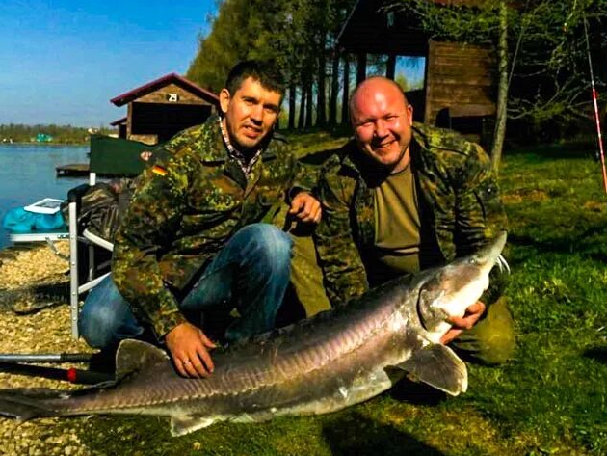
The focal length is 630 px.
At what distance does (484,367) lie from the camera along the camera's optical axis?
4224mm

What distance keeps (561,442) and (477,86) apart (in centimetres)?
1512

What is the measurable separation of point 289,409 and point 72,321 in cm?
297

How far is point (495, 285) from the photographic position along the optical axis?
3775 mm

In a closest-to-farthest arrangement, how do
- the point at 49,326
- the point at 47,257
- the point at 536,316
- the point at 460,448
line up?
the point at 460,448
the point at 536,316
the point at 49,326
the point at 47,257

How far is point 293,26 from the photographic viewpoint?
117 ft

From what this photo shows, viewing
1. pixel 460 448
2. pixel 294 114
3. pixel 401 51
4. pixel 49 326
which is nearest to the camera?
pixel 460 448

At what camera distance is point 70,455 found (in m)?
3.40

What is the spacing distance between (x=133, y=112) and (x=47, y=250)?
14782 mm

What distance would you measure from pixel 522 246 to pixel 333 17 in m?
29.2

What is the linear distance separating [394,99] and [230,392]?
2.04 m

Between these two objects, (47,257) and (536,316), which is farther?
(47,257)

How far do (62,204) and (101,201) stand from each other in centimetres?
218

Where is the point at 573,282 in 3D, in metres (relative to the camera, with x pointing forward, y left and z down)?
(5.55, -2.34, 0.48)

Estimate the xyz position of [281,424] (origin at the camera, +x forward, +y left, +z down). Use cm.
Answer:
(360, 13, 112)

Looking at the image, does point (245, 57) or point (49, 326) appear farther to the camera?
point (245, 57)

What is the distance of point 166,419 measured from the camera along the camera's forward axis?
3.75 meters

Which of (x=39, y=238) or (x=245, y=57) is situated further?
(x=245, y=57)

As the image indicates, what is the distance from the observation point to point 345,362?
3.30 metres

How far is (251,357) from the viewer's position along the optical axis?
3.35 metres

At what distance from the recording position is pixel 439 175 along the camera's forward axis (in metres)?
4.15

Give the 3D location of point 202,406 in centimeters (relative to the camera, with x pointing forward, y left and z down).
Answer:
(334, 54, 95)

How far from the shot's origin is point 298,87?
130 ft
